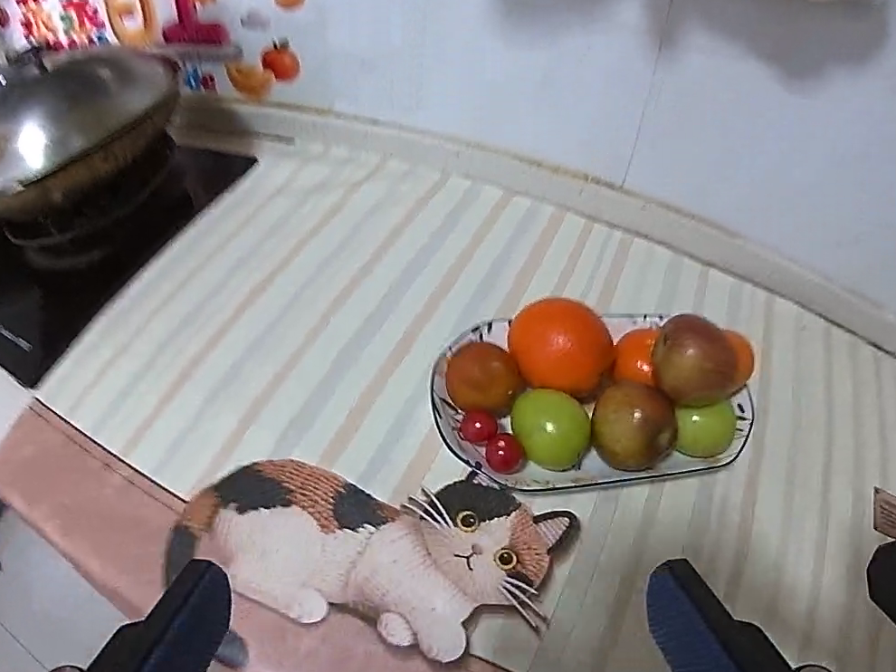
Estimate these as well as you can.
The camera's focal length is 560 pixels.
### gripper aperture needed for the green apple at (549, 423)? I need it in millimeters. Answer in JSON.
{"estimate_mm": 55}

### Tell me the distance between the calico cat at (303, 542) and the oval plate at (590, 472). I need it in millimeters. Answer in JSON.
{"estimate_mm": 216}

